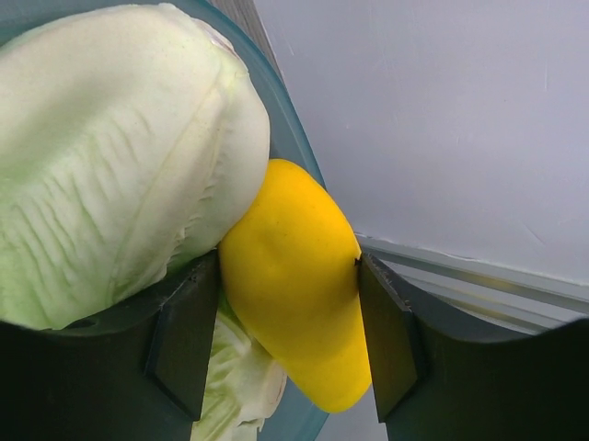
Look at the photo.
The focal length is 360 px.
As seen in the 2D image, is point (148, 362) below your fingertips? Yes.
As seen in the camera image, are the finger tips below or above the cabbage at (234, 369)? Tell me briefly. In the camera image, the finger tips are above the cabbage at (234, 369).
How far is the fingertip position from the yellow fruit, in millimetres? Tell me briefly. Close to 15 mm.
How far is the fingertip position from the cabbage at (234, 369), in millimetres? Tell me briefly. Close to 48 mm.
